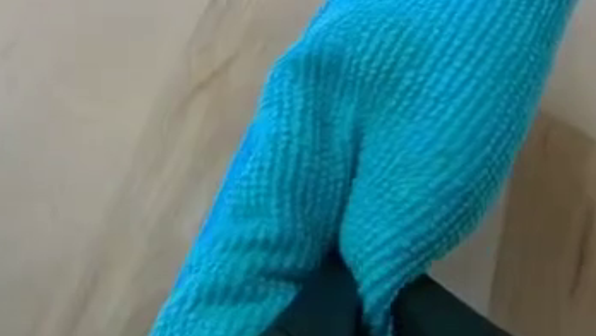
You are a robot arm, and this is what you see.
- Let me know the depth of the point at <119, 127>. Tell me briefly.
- The point at <119, 127> sits about 105 mm away.
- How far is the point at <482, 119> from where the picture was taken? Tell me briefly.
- Approximately 97 mm.
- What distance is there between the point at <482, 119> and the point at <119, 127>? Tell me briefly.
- Close to 66 mm.
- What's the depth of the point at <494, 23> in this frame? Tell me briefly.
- Estimated at 102 mm.
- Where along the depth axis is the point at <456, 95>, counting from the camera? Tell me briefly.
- Around 98 mm.
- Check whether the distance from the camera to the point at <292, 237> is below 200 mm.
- Yep
